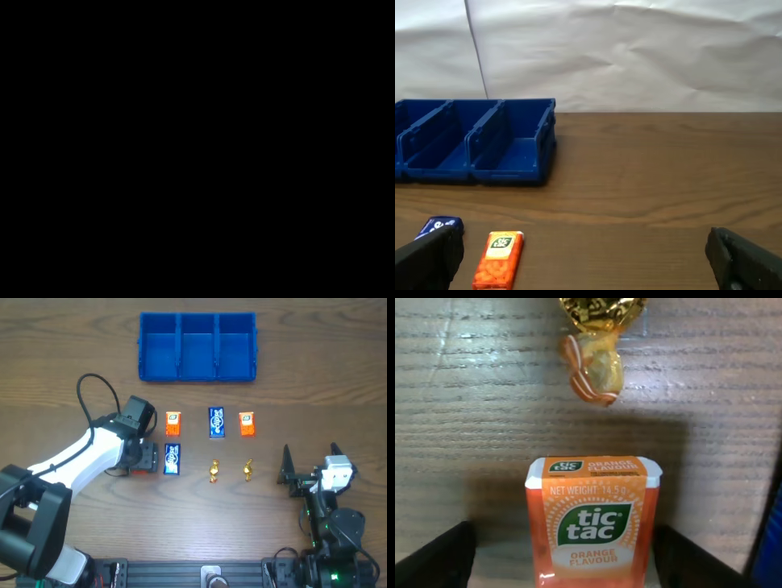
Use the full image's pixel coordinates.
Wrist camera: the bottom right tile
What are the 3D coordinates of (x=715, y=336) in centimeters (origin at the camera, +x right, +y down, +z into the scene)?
(3.5, -3.0, 7.7)

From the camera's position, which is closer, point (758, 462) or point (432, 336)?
point (432, 336)

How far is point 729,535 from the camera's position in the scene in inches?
4.04

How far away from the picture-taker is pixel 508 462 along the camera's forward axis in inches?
3.33

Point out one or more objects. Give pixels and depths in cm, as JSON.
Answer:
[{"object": "gold-wrapped candy", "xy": [593, 353], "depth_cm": 6.9}, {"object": "orange candy box", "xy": [593, 520], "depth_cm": 7.8}]

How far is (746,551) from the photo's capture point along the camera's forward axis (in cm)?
10.6

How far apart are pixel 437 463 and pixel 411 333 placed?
0.04 m

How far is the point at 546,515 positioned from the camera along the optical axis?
0.08 meters

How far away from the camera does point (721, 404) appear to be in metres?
0.08

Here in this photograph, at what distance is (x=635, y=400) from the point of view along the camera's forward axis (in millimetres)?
82

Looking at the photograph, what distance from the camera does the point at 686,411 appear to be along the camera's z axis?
8.4cm

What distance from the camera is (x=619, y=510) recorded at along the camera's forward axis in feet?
0.26

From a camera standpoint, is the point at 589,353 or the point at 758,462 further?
the point at 758,462

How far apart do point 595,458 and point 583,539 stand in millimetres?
25

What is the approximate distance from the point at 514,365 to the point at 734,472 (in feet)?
0.26

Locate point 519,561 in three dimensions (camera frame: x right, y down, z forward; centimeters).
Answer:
(-2.7, 4.6, 9.9)

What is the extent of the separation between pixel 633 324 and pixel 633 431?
31mm
